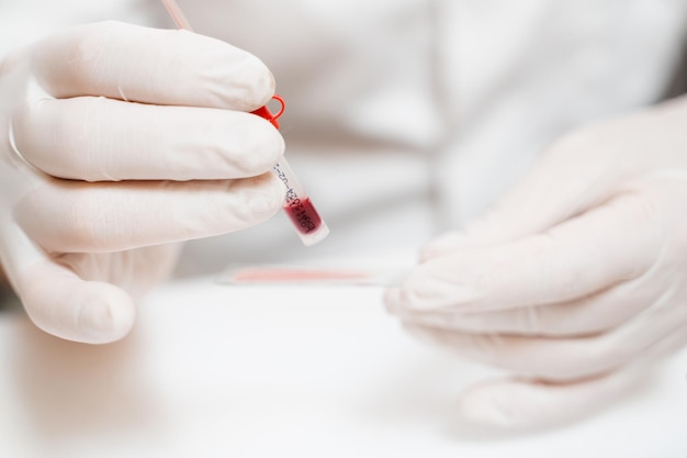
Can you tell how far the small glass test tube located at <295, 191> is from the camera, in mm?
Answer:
247 millimetres
